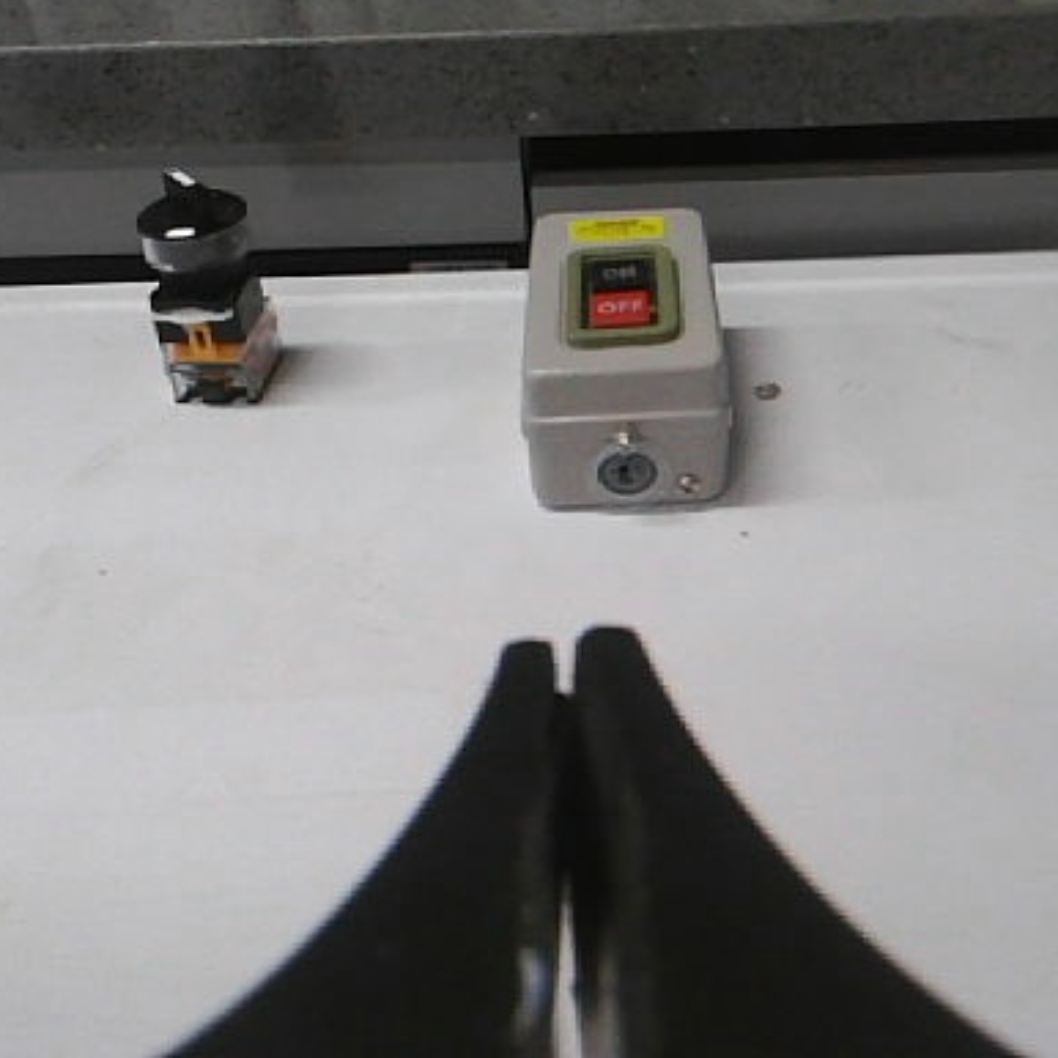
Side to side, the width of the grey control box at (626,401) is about 0.055 m.
